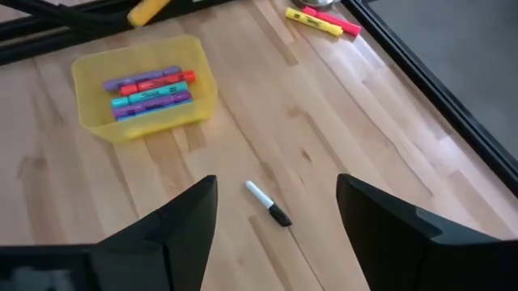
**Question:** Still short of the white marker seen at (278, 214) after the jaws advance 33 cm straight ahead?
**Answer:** No.

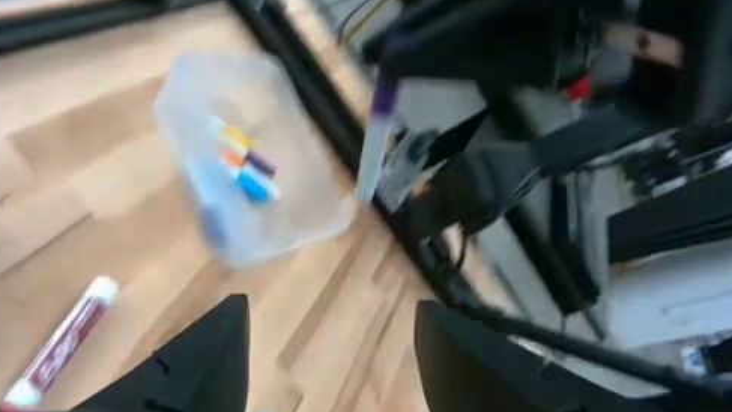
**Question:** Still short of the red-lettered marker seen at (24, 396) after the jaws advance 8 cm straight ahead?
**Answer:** Yes.

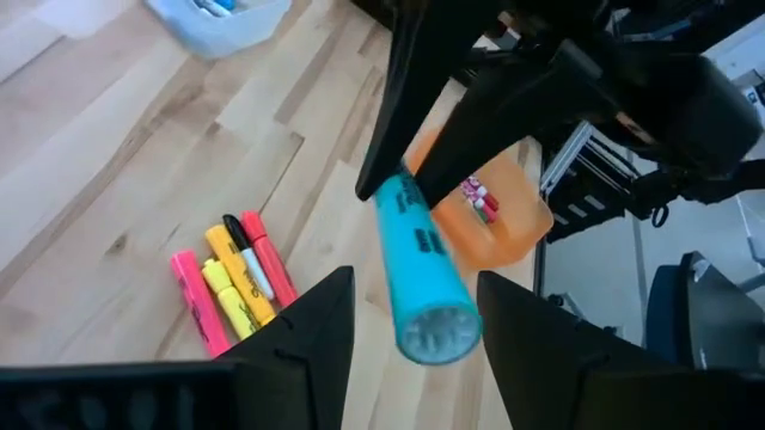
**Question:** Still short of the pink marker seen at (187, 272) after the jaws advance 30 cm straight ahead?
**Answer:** No.

